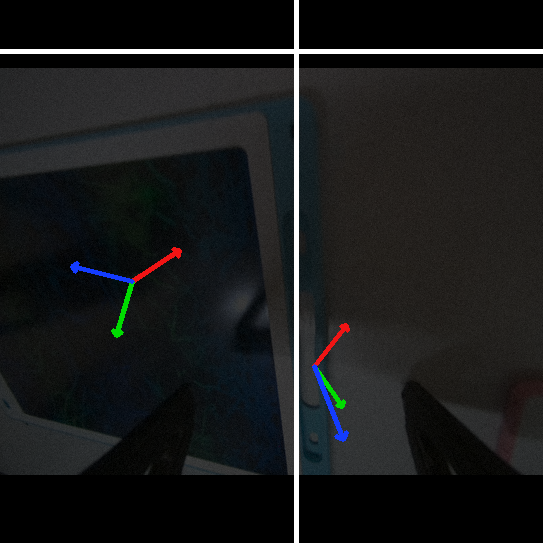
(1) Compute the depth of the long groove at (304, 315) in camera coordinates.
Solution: approx. 96mm
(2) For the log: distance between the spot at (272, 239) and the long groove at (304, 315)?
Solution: approx. 32mm
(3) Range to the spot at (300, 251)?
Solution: approx. 88mm
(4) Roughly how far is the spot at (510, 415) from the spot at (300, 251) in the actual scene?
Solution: approx. 101mm
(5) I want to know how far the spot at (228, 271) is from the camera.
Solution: approx. 99mm
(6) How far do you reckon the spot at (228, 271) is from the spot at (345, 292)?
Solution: approx. 49mm
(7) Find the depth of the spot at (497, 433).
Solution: approx. 84mm
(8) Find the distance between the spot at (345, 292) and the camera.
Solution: approx. 87mm
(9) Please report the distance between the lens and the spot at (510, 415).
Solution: approx. 80mm
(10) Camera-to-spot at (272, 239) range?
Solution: approx. 90mm
